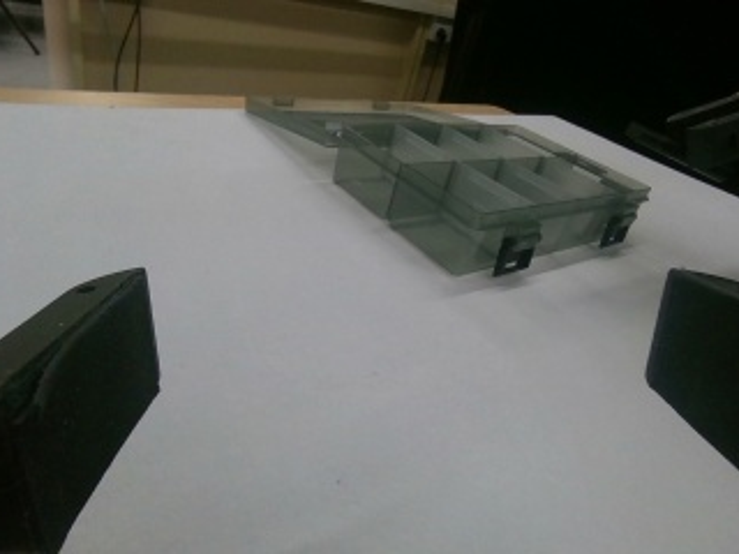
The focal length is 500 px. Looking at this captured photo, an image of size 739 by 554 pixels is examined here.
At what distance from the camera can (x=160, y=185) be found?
11.45 inches

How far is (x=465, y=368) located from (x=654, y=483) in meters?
0.08

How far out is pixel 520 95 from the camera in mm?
1434

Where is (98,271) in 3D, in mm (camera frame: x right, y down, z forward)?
(-119, -3, 214)

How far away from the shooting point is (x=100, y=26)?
132.7cm

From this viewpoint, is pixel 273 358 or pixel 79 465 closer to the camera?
pixel 79 465

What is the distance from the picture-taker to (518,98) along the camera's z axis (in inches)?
56.91

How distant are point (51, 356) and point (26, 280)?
17.1 centimetres

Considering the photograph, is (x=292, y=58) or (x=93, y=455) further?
(x=292, y=58)

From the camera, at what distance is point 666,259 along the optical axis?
1.245ft

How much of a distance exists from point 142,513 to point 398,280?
16.6cm

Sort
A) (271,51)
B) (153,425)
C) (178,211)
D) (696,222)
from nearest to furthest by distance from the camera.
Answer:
(153,425)
(178,211)
(696,222)
(271,51)

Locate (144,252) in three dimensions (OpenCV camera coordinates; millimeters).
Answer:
(-107, -11, 232)

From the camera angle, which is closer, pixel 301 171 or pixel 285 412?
pixel 285 412

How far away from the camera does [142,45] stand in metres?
1.41

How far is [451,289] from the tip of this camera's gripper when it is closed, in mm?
163

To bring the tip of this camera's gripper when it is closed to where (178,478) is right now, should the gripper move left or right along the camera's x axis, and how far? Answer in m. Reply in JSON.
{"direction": "left", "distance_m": 0.061}

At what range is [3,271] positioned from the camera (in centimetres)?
19.9

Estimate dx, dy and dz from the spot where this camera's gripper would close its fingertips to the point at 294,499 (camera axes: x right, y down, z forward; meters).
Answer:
(-0.028, 0.065, 0.037)

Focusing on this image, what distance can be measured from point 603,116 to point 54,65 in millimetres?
1690

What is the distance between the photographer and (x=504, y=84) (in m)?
1.47

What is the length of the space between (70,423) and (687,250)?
17.75 inches

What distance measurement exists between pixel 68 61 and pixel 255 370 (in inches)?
62.73

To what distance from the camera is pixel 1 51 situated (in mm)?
2536

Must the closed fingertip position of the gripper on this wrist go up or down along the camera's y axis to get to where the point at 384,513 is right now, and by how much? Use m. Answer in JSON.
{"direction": "down", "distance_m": 0.070}

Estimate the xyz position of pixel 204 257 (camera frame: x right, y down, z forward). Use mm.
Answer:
(-81, -10, 242)

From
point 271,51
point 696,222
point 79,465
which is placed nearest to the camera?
point 79,465
